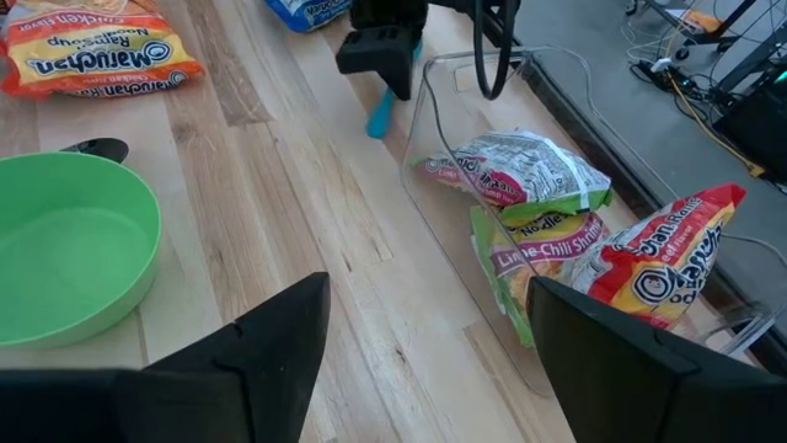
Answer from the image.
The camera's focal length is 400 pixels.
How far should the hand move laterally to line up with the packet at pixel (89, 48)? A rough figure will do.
Left by 10 inches
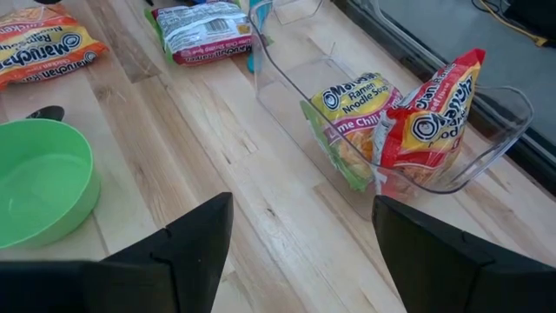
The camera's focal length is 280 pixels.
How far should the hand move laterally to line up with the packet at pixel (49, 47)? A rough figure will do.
Left by 11 inches
